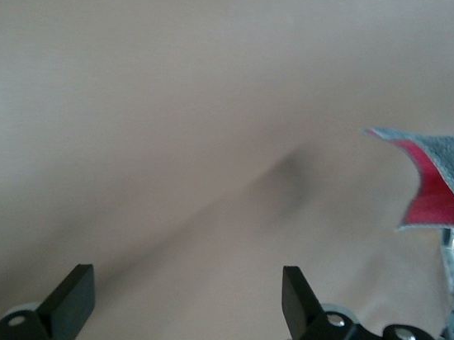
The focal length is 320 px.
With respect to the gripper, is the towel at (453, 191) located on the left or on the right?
The towel at (453, 191)? right.
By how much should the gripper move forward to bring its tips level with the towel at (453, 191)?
About 0.185 m, forward only.
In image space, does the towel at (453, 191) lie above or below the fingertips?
In the photo, the towel at (453, 191) is above the fingertips.
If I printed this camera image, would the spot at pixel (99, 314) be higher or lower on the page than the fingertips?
The spot at pixel (99, 314) is lower in the camera image.
